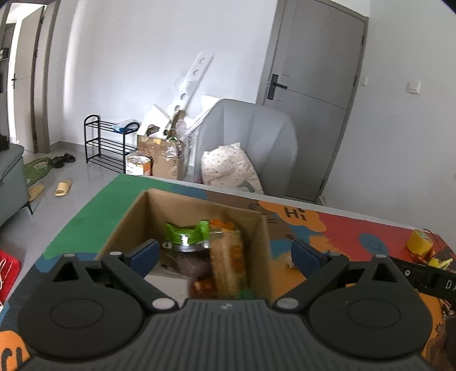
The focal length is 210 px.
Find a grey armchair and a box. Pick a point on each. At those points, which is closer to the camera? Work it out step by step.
Grey armchair: at (265, 131), depth: about 99.1 cm
Box: at (156, 207), depth: about 26.6 cm
Compare the depths: 26.6 < 99.1
Closer: box
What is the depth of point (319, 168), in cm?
193.9
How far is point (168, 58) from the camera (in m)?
1.586
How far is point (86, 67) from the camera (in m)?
1.640
